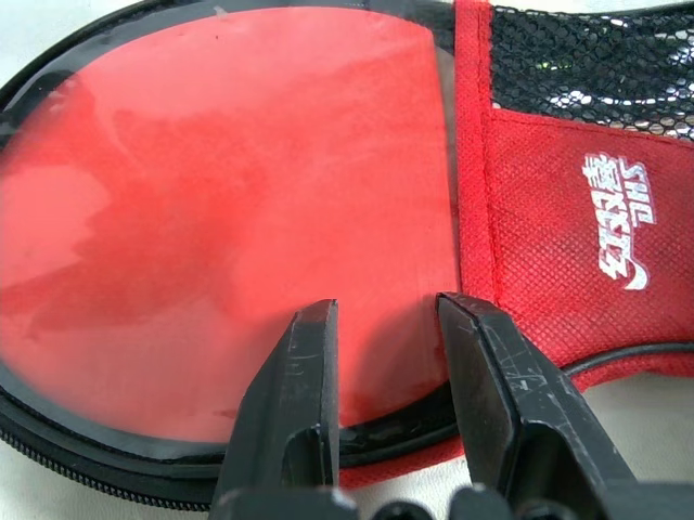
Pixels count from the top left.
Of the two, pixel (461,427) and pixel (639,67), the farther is pixel (639,67).
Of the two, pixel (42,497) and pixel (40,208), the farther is pixel (40,208).
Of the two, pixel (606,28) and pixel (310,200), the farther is pixel (606,28).
